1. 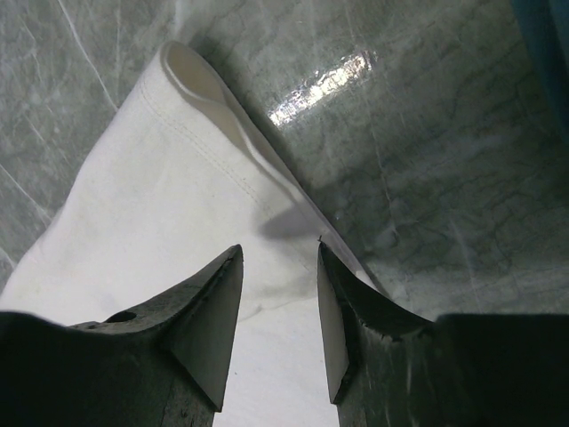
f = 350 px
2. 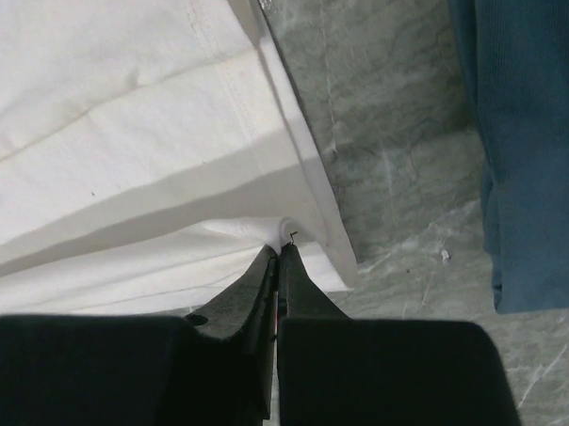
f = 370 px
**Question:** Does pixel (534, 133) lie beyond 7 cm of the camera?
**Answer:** yes

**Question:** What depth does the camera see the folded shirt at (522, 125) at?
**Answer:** 12.7 cm

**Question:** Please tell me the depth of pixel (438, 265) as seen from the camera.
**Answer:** 19.7 cm

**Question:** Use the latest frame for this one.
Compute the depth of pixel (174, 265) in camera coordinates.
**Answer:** 23.0 cm

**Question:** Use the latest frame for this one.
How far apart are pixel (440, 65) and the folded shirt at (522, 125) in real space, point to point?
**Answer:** 3.8 cm

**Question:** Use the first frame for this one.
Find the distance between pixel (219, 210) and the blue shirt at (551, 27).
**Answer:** 12.9 cm

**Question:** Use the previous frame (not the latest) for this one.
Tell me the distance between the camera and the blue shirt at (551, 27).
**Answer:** 7.1 cm

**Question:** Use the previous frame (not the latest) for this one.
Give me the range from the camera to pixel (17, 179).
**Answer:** 24.0 cm

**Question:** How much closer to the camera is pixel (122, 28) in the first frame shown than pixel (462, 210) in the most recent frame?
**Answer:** 3.0 cm

